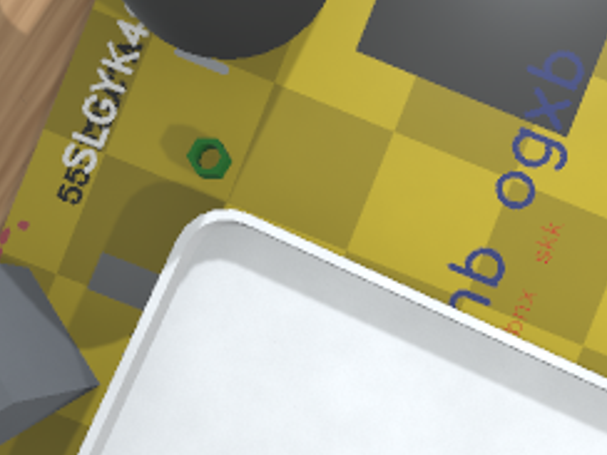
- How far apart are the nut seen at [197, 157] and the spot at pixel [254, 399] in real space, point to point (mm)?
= 90
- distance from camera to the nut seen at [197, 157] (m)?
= 0.234
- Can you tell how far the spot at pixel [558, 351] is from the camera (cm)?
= 20.6
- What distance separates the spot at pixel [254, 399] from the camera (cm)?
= 21.7
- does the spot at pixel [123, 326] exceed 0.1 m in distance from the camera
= Yes
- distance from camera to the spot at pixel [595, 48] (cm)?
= 22.2
